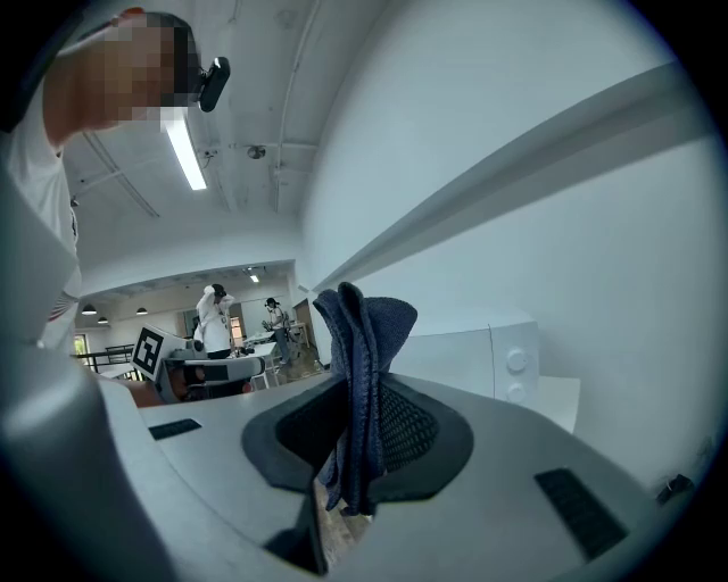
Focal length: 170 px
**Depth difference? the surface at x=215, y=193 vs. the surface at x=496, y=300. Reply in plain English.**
My estimate is 1.60 m.

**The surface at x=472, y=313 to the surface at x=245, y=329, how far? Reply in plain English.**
They're about 5.73 m apart.

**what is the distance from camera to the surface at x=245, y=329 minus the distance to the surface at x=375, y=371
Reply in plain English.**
Roughly 4.46 m.

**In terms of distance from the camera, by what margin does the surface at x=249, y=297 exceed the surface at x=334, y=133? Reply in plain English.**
The surface at x=249, y=297 is farther by 3.40 m.

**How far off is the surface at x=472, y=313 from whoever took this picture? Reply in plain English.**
0.72 m, roughly.

